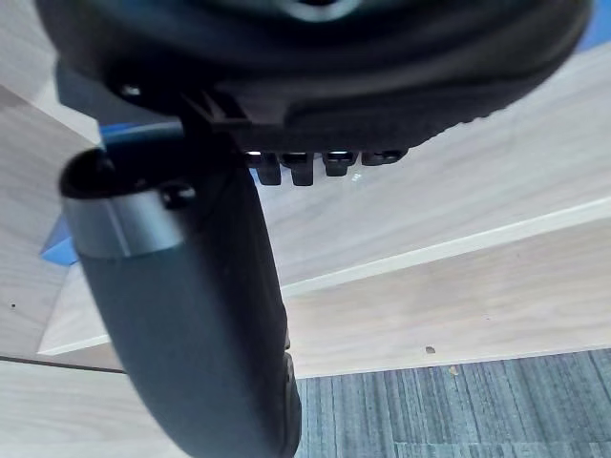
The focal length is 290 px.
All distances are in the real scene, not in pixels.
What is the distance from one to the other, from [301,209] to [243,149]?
0.136m

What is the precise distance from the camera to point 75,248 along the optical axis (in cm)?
5.0

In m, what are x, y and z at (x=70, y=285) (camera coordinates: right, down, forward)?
(-0.322, 0.071, 0.380)

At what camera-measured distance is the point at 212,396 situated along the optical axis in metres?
0.059

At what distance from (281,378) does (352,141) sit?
0.196ft

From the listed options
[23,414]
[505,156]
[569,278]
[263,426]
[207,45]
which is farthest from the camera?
[569,278]

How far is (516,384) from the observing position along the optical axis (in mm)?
448

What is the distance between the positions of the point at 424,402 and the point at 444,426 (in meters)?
0.043

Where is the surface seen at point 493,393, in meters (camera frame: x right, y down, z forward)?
(0.289, 0.258, 0.457)

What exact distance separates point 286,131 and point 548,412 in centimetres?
57.4

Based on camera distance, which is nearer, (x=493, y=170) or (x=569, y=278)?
(x=493, y=170)

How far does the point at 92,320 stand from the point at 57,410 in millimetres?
196

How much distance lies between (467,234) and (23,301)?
0.524 meters

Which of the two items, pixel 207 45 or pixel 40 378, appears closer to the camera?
pixel 207 45

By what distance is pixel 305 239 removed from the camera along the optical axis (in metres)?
0.189

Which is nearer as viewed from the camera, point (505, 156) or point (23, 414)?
point (505, 156)

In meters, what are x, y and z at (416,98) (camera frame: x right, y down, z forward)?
(0.018, -0.023, 0.050)

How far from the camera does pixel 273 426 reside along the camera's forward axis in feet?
0.229

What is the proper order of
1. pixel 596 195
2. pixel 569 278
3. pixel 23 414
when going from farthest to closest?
1. pixel 569 278
2. pixel 23 414
3. pixel 596 195

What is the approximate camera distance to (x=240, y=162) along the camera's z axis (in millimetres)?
61

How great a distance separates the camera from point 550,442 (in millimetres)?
399

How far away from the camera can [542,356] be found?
1.458 feet

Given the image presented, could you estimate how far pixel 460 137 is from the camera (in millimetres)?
161
